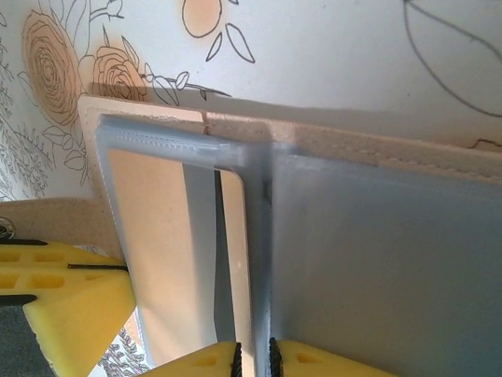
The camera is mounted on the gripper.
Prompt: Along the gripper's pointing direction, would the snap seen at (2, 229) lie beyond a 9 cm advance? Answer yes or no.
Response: No.

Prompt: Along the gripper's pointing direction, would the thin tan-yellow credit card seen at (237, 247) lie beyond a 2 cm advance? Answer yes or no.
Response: No.

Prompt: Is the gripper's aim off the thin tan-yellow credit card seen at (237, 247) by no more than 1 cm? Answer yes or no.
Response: No.

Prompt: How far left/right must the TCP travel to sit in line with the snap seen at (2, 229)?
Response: Left 9.7 cm.

